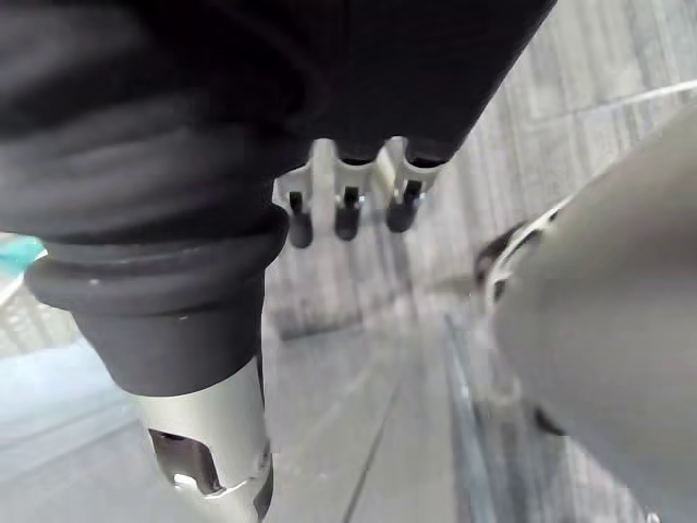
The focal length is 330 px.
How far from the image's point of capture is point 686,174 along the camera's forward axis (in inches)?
4.57

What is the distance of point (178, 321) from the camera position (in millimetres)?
54

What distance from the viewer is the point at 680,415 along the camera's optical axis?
111 mm

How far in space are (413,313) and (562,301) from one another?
1.478 ft

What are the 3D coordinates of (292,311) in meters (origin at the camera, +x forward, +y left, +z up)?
(0.669, 0.095, -0.072)

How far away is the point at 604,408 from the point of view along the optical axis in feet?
0.45

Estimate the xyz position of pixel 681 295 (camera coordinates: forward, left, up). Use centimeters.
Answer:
(11.3, -12.0, -0.7)

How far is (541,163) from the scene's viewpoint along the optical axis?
53.8 cm

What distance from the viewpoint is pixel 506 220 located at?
55.5 centimetres

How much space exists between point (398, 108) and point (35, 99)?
6.3 centimetres

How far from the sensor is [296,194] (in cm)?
15.0

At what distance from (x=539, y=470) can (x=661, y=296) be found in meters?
0.60

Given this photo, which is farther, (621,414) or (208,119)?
(621,414)

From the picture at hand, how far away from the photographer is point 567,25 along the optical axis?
1.696 ft

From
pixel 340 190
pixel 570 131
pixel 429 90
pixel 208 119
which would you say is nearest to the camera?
pixel 208 119

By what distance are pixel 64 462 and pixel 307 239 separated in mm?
191

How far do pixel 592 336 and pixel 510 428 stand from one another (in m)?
0.53

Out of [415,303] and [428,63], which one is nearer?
[428,63]

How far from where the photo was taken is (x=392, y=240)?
0.61 meters

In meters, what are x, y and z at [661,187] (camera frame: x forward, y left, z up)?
(0.125, -0.125, 0.034)

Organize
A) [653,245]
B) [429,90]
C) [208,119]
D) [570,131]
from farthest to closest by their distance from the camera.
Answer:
[570,131]
[653,245]
[429,90]
[208,119]

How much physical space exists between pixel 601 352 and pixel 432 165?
0.11m

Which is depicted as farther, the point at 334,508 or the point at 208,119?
the point at 334,508
